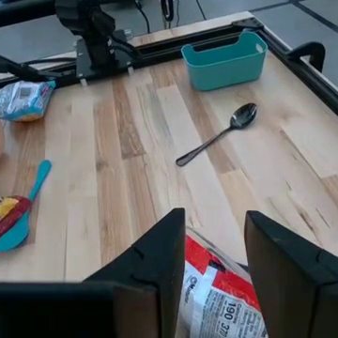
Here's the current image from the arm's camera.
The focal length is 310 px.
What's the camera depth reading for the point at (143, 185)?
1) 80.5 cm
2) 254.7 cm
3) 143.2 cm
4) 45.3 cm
4
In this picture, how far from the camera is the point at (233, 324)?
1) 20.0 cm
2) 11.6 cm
1
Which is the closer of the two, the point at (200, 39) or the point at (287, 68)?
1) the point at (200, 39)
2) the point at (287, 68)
2
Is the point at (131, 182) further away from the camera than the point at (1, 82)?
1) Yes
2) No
2
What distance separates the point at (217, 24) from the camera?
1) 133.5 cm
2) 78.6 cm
2
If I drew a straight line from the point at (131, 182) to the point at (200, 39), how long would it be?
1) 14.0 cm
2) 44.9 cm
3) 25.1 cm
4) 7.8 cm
2
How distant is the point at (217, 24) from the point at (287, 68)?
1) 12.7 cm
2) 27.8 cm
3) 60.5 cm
2
